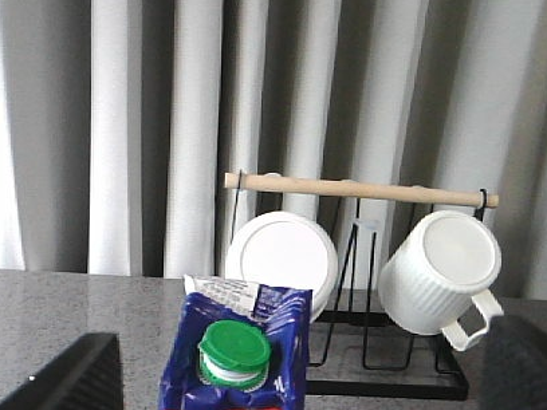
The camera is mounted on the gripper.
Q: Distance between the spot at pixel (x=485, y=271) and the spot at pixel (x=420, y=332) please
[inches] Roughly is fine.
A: About 4 in, straight-line.
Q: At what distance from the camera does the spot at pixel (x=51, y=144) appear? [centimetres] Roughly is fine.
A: 72 cm.
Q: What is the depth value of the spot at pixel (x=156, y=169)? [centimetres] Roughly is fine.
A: It's roughly 75 cm from the lens.
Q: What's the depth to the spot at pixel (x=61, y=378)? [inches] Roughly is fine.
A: The spot at pixel (x=61, y=378) sits about 4 in away.
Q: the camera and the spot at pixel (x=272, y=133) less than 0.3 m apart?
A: Nope
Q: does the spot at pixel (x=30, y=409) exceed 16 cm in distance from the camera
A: Nope
